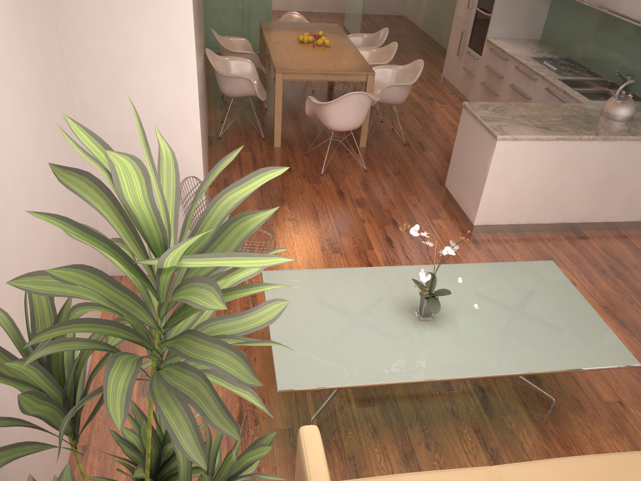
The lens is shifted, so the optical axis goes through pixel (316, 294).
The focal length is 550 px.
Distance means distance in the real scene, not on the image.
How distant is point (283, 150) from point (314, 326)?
352cm

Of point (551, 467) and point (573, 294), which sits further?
point (573, 294)

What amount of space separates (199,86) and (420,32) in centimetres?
829

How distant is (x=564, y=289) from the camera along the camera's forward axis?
3.30m

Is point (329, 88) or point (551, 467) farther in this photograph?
point (329, 88)

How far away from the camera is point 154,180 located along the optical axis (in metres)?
1.12

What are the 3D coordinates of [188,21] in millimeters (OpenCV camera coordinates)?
(-711, -1512, 3066)

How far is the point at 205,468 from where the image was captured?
1.18 m

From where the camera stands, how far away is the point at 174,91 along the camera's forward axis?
329 centimetres

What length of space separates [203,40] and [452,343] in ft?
15.7

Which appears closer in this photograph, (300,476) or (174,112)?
(300,476)

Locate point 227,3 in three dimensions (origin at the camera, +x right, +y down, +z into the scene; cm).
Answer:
(-131, -430, 817)

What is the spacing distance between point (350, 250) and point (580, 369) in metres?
2.14

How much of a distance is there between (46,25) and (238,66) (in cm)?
358

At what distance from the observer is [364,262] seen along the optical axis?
4368 mm

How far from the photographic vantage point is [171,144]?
3.48m

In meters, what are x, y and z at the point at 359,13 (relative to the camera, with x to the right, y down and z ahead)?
(0.74, -4.80, 9.44)

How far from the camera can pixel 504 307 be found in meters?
3.12

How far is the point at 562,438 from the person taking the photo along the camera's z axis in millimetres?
3125

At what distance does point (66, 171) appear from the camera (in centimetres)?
110

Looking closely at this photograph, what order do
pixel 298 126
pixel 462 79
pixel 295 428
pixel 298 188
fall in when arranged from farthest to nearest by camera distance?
1. pixel 462 79
2. pixel 298 126
3. pixel 298 188
4. pixel 295 428

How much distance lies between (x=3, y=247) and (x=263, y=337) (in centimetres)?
180

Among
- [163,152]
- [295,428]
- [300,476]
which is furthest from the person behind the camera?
[295,428]
